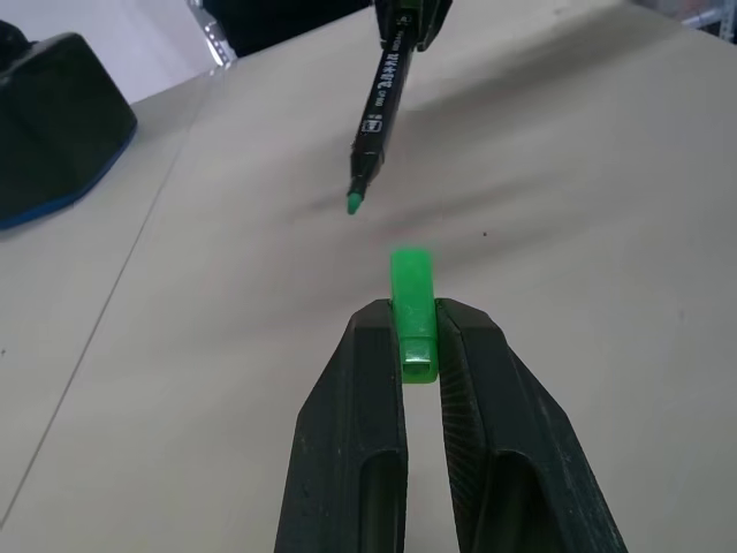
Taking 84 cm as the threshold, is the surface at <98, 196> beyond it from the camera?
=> no
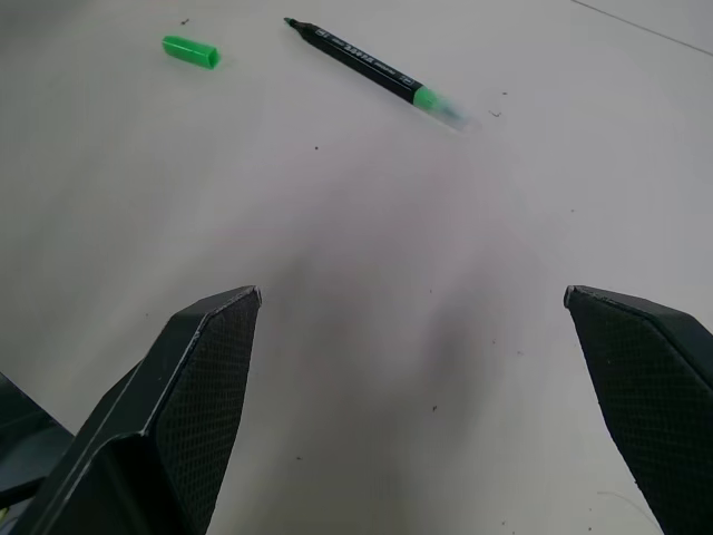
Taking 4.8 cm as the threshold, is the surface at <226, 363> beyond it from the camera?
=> yes
